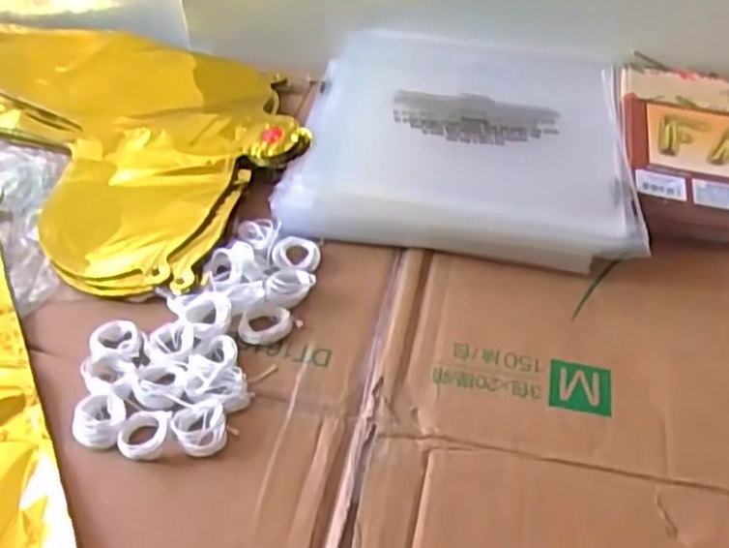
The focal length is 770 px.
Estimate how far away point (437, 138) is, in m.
0.535
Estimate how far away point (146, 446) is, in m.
0.387
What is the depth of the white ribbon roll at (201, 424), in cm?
39.5
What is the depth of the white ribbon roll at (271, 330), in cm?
44.3
